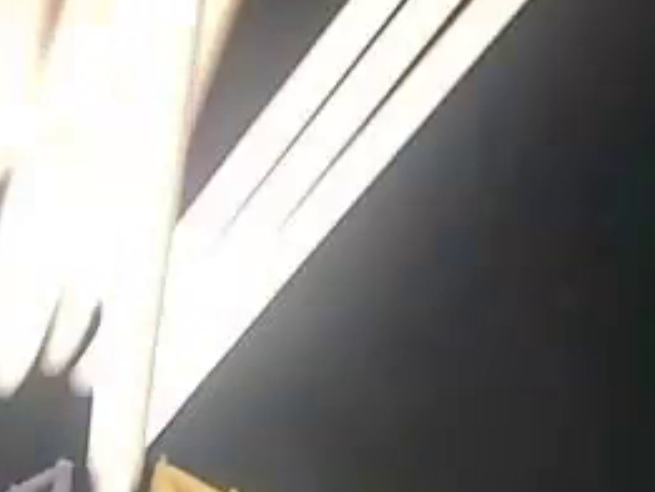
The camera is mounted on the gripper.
Q1. Is the spot at (518, 422) more distant from the camera than 10 centimetres?
A1. Yes.

Q2. Estimate how far the spot at (317, 64) lies from the spot at (6, 33) in the physical scene. [cm]
A2. 4.8 centimetres.

Q3. depth of the spot at (262, 89)
[cm]
A3. 17.5 centimetres.

Q4. distance from camera to the spot at (6, 33)? [cm]
A4. 17.3 centimetres.

Q5. What's the camera depth reading for the spot at (219, 322)? [cm]
A5. 18.2 centimetres.

Q6. Tell me how far into the scene the spot at (317, 64) sits, measured from the camera. [cm]
A6. 17.5 centimetres.

Q7. what is distance between the spot at (518, 422) and the spot at (631, 392)
[cm]
A7. 1.8 centimetres.

